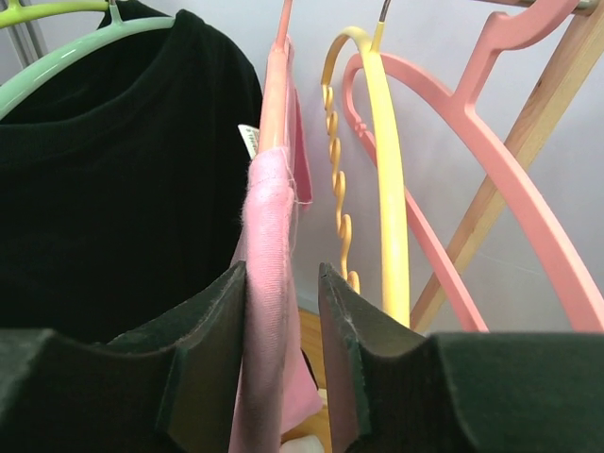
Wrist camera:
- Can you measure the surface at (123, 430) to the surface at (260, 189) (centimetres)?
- Approx. 10.8 cm.
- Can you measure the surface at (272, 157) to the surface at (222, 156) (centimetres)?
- Approx. 18.6 cm.
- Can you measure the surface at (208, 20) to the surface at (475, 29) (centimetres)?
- Approx. 30.9 cm.
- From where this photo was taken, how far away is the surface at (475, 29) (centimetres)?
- Approx. 35.6 cm.
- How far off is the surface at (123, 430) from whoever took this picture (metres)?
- Approx. 0.048 m.
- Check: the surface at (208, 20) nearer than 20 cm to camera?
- No.
